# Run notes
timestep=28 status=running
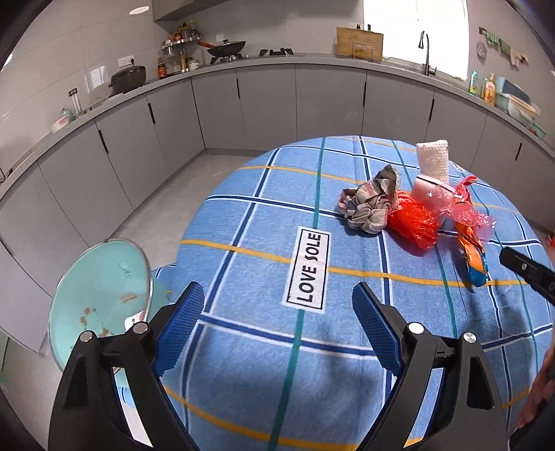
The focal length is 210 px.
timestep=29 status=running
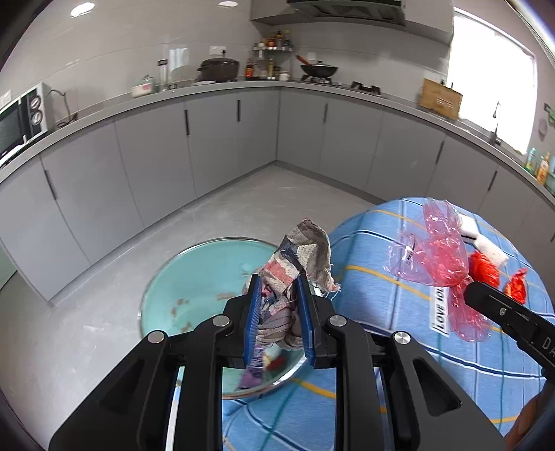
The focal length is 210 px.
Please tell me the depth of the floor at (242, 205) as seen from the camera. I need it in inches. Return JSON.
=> {"estimate_in": 56.1}
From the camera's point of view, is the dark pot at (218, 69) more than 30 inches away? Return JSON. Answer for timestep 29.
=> {"estimate": true}
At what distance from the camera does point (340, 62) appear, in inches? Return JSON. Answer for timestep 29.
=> {"estimate_in": 57.7}
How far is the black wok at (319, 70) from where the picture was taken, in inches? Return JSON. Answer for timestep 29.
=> {"estimate_in": 52.1}
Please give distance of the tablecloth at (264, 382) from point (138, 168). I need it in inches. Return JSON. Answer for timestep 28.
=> {"estimate_in": 55.2}
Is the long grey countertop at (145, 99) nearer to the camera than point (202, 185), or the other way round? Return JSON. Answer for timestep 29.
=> {"estimate": "long grey countertop at (145, 99)"}
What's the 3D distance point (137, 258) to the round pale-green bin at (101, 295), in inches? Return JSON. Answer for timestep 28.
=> {"estimate_in": 5.7}
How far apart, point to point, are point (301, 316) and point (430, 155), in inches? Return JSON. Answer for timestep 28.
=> {"estimate_in": 9.4}
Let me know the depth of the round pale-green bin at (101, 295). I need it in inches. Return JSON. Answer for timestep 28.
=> {"estimate_in": 10.9}
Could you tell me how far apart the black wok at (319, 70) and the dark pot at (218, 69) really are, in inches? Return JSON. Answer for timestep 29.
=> {"estimate_in": 30.4}
